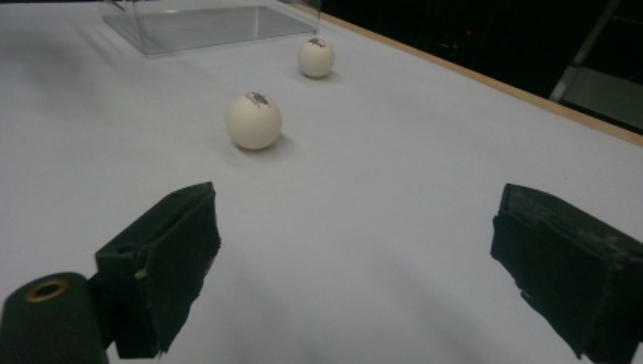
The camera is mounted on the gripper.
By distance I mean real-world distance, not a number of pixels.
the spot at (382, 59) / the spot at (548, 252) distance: 0.403 meters.
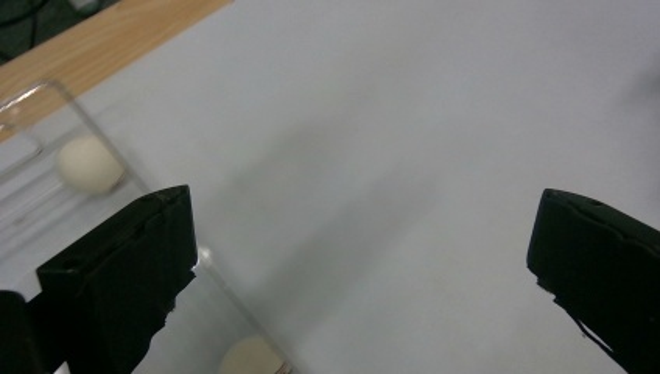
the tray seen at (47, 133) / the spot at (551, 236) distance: 0.330 meters.
